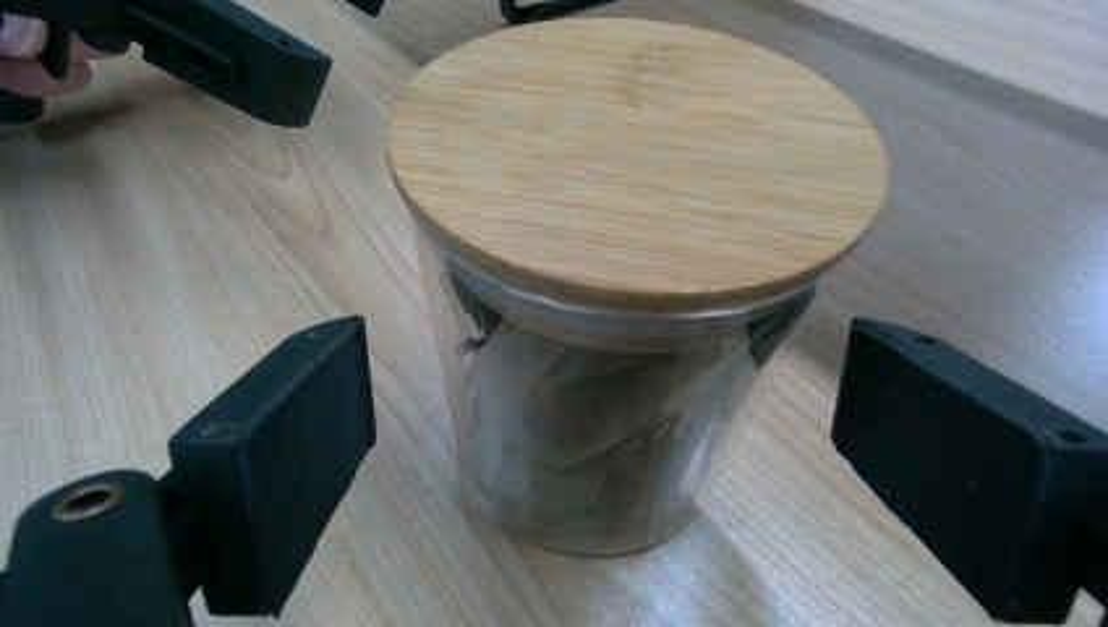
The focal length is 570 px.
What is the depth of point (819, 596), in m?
0.117
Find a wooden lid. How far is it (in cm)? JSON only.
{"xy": [641, 168], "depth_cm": 7.0}
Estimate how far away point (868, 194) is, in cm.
6.8
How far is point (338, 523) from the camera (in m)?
0.125
